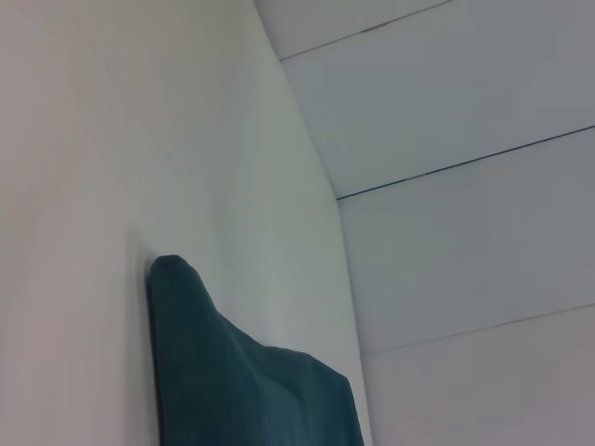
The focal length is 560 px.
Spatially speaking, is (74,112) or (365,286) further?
(365,286)

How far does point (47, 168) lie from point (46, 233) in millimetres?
33

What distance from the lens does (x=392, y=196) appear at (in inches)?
47.76

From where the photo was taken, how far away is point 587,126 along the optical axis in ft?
3.62

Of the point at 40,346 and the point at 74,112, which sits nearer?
the point at 40,346

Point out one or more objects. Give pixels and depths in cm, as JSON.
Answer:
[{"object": "shirt", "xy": [242, 390], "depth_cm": 30.3}]

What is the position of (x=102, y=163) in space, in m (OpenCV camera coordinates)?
(-0.103, -0.035, 0.313)

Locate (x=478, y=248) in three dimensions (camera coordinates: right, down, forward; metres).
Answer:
(0.348, 0.040, 1.060)

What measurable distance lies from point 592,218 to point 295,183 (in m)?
0.55

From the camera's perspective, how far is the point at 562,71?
1012 mm

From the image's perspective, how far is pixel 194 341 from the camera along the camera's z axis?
30.7 cm

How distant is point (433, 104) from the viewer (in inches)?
41.73

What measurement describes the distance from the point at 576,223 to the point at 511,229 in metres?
0.11

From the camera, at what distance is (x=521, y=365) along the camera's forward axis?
35.68 inches

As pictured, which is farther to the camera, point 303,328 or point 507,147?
point 507,147

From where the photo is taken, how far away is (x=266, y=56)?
0.87 m

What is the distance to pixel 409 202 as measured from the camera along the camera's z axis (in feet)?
3.90

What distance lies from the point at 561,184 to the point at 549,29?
286mm
